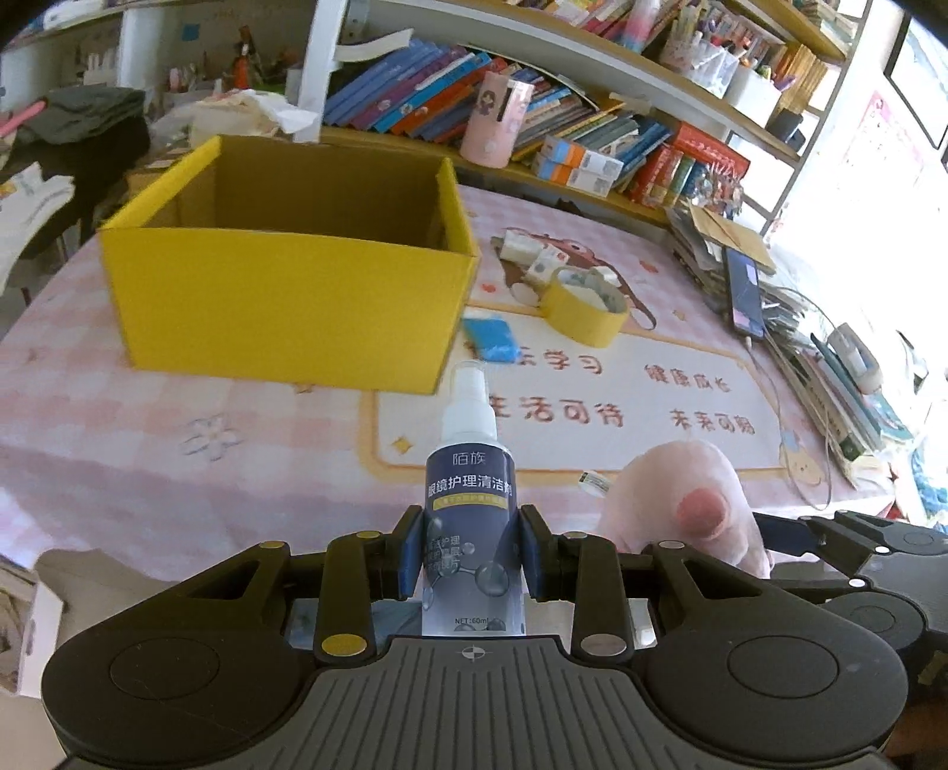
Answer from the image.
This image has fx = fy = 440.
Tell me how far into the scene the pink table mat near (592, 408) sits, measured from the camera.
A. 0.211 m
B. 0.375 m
B
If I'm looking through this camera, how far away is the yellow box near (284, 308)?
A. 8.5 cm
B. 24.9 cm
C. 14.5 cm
B
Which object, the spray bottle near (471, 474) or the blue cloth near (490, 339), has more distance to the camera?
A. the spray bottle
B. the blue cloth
B
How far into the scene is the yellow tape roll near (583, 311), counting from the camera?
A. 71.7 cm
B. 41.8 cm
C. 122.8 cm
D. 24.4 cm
B
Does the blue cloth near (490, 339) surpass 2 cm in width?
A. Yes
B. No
A
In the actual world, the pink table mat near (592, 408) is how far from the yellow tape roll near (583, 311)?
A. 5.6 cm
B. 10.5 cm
B
